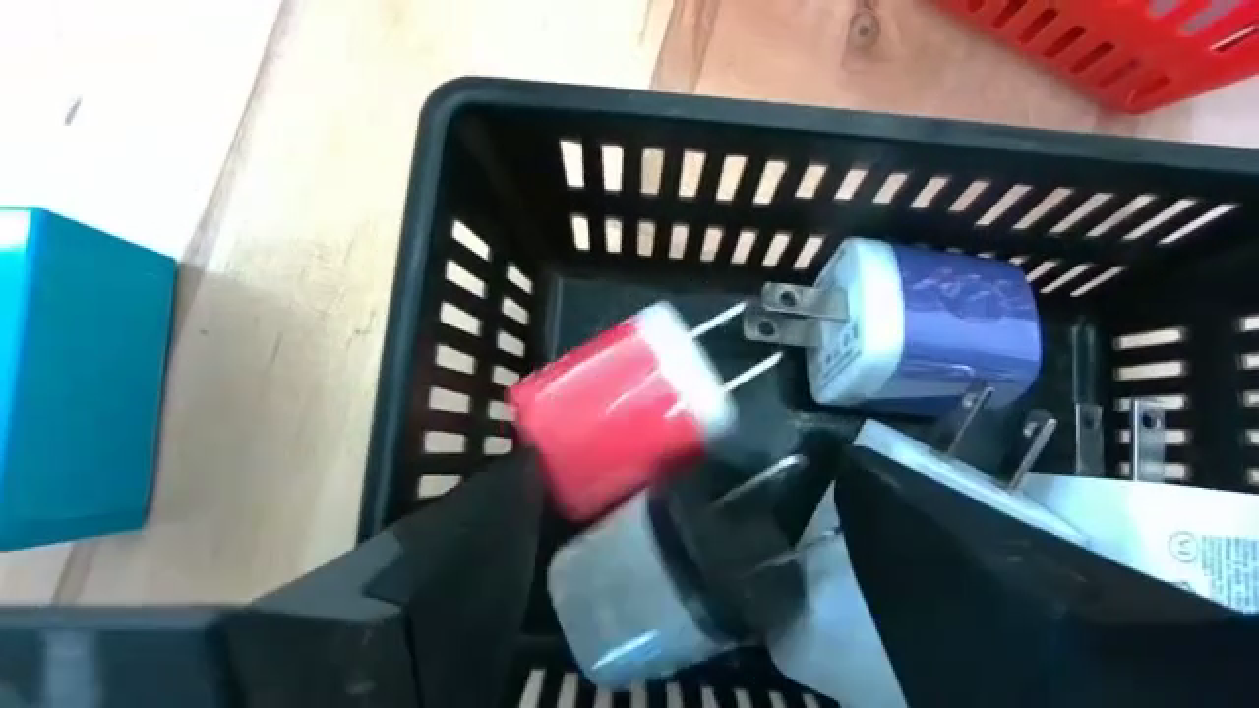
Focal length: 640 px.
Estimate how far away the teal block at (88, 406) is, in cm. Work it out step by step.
True size ≈ 6.2 cm
Opposite edges: (88, 227), (88, 537)
Apparent size = 537 - 227 = 310 px
Distance = focal length × true size / apparent size = 640 × 6.2 / 310 = 12.8 cm
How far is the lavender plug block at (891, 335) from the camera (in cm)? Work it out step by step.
True size ≈ 3.3 cm
Opposite edges: (881, 411), (904, 246)
Apparent size = √((904 - 881)² + (411 - 246)²) = 167 px
Distance = focal length × true size / apparent size = 640 × 3.3 / 167 = 12.6 cm
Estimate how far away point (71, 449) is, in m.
0.12
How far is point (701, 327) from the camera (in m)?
0.14
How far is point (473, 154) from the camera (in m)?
0.10
